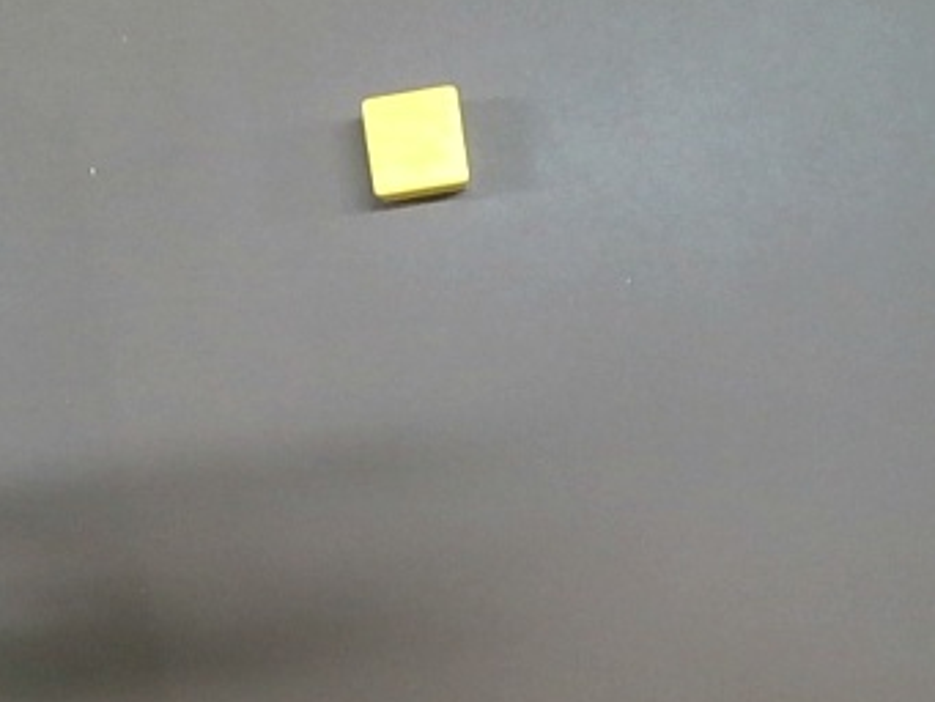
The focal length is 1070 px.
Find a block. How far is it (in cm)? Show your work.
Pixel: (418, 143)
Edge pixels: (406, 92), (424, 201)
Size in the image = sqrt((424 - 406)^2 + (201 - 92)^2) = 110 px
Real size ≈ 5.6 cm
Depth = focal length * real size / size in the image = 1070 * 5.6 / 110 = 54.5 cm
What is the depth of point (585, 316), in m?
0.61
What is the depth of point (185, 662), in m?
0.66
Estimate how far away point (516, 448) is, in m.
0.62
